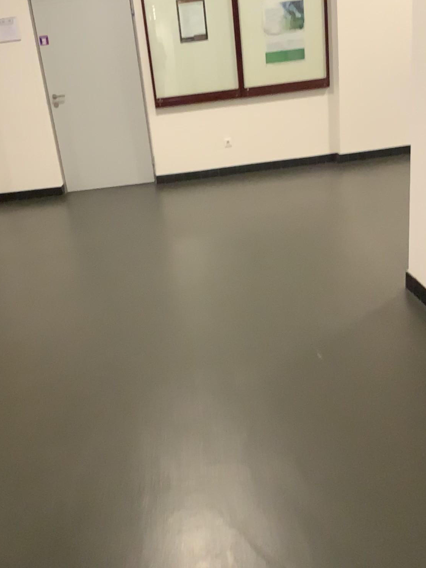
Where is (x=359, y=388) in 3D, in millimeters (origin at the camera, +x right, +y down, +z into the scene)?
(595, 423, 2498)

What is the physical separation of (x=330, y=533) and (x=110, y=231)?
355 cm

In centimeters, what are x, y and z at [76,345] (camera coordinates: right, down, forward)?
(-70, 31, 311)

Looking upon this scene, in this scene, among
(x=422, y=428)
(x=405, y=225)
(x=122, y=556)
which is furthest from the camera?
(x=405, y=225)

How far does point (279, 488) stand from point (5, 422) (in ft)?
3.89

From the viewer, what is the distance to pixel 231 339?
9.86 feet

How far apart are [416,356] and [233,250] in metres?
1.77

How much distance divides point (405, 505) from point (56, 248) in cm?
345

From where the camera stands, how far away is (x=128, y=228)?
4.96m

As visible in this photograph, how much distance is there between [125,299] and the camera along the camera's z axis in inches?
142

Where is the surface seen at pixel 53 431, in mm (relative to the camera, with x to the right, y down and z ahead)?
(-628, 580, 2410)

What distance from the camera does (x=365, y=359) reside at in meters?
2.71

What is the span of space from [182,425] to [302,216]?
2.79 metres

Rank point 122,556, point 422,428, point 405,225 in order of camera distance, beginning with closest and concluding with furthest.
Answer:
point 122,556, point 422,428, point 405,225

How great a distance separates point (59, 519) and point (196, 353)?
1.12 metres

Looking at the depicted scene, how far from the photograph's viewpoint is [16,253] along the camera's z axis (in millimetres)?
4646

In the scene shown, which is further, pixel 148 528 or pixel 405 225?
pixel 405 225

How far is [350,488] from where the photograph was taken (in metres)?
1.97

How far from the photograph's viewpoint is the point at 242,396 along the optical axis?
8.28 ft

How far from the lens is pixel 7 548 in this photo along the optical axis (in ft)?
6.09

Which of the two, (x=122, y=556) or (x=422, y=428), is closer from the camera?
(x=122, y=556)

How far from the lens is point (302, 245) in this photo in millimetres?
4184
